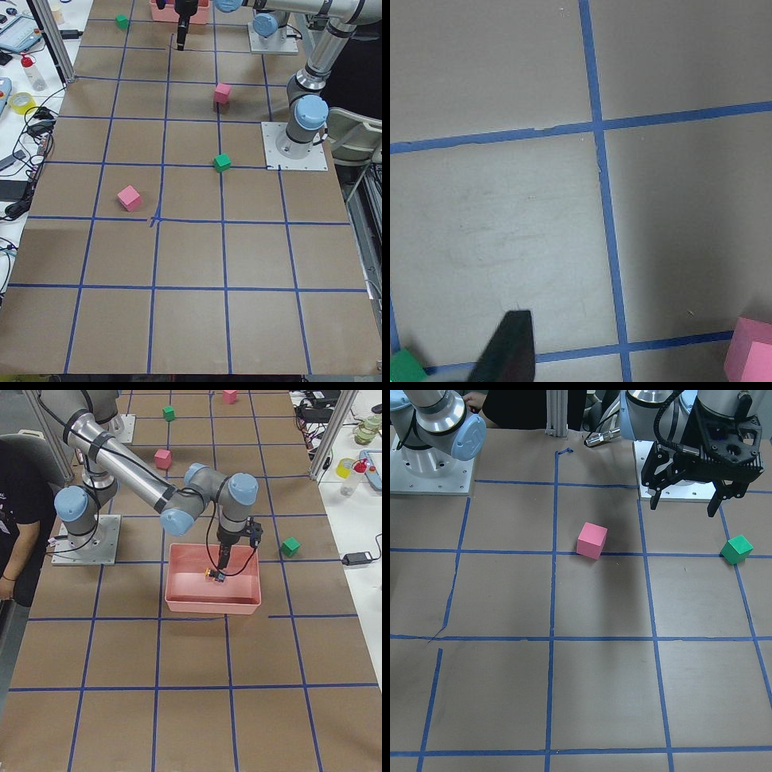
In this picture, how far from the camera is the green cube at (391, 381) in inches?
19.6 inches
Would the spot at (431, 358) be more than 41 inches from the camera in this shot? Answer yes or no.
no
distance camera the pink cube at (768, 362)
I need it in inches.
17.8 inches
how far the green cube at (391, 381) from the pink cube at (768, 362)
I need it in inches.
14.4 inches
